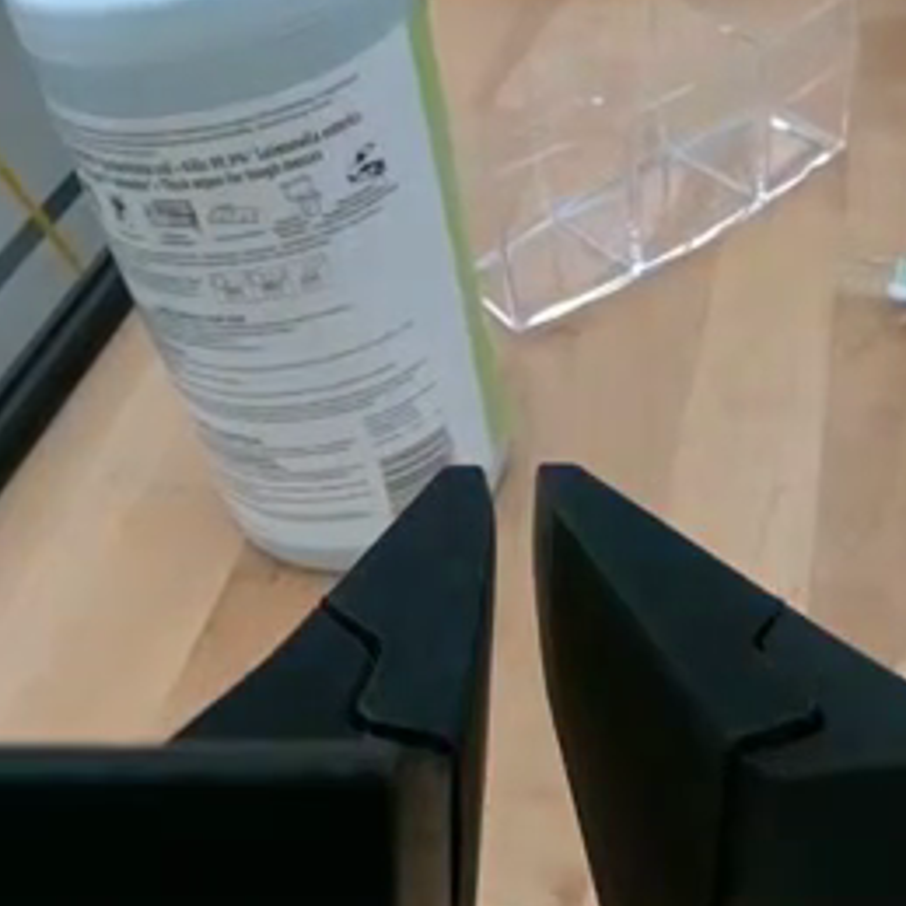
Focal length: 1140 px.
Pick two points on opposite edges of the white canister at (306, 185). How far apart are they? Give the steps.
True size ≈ 9.3 cm
Opposite edges: (117, 263), (431, 134)
Apparent size = √((431 - 117)² + (263 - 134)²) = 339 px
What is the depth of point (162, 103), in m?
0.265
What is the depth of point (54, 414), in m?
0.474
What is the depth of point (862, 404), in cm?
39.3
